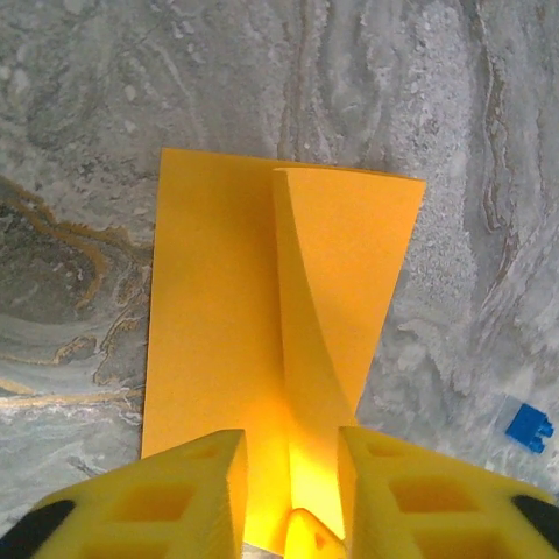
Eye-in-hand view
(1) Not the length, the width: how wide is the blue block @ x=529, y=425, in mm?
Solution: 31 mm.
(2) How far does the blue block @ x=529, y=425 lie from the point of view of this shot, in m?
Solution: 0.374 m.
